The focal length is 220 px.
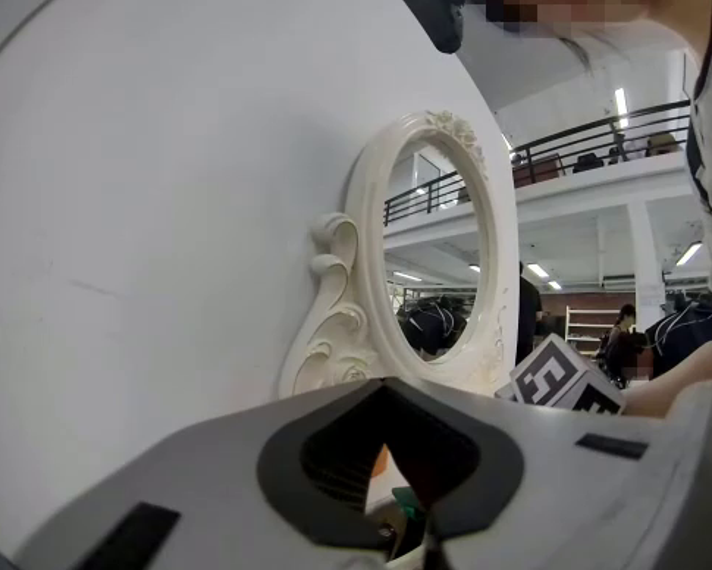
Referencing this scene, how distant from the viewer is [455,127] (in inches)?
18.42

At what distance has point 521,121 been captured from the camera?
104.50 inches

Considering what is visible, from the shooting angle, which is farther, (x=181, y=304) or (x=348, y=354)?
(x=348, y=354)

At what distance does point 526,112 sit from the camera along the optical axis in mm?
2486

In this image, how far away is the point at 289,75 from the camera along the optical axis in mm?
279

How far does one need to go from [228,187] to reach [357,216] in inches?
7.29

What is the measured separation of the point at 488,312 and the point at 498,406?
0.585m

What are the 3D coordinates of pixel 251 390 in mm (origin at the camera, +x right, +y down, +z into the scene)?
(-137, 139, 265)

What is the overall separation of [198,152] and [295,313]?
250 millimetres

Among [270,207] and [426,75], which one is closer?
[270,207]

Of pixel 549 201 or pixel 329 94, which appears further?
pixel 549 201

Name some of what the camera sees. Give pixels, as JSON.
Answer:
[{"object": "balcony railing", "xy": [609, 143]}]

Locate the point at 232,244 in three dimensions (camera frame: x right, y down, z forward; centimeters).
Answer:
(-15.4, -4.9, 25.5)

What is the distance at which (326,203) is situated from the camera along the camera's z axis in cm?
32.5

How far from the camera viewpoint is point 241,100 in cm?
24.4

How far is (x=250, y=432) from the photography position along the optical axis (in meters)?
0.064

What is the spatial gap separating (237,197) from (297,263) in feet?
0.388

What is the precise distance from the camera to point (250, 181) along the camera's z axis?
0.263 metres
